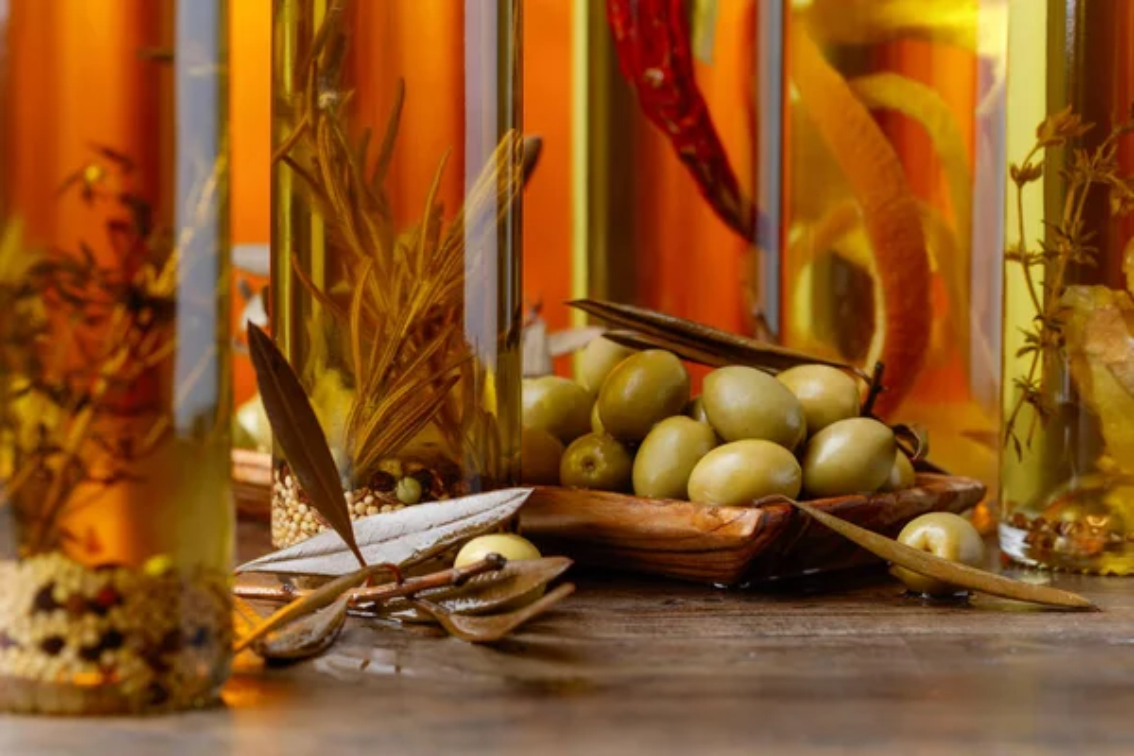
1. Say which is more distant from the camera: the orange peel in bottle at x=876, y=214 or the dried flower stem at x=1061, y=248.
the orange peel in bottle
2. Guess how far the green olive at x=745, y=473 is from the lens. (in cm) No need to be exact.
53 centimeters
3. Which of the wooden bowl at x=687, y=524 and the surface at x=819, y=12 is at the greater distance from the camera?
the surface at x=819, y=12
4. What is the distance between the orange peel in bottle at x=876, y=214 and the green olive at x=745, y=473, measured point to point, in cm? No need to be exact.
15 centimeters
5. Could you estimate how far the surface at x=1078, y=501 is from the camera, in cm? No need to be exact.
56 centimeters
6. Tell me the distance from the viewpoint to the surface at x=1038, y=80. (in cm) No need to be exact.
57 centimeters
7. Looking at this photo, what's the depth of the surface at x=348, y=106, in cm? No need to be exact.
53 centimeters
